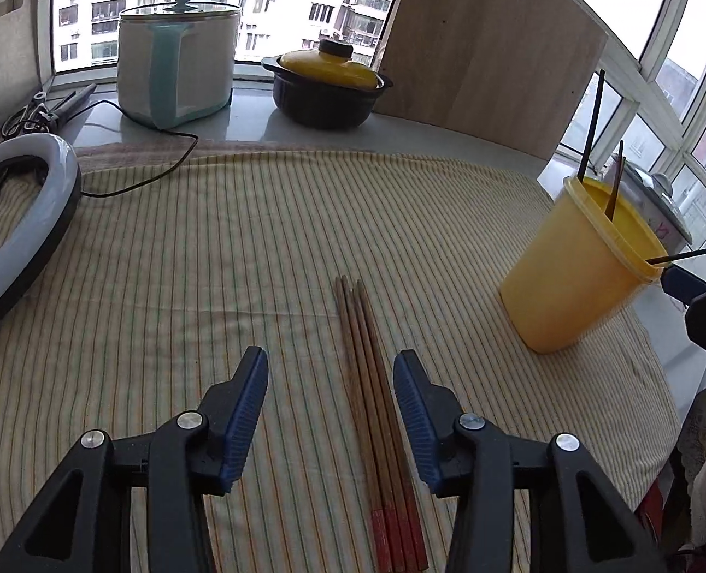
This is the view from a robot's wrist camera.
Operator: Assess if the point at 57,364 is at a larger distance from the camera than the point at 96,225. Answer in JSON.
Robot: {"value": false}
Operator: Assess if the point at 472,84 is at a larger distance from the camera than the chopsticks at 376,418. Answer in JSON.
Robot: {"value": true}
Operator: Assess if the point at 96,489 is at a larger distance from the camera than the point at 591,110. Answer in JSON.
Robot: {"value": false}
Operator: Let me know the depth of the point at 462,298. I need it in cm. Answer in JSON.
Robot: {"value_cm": 29.9}
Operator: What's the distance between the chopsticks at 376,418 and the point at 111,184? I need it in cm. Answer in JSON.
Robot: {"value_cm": 30.2}
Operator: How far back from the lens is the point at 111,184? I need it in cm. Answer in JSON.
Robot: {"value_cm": 24.6}
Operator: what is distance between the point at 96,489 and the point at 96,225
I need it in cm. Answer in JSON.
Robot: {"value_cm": 25.5}
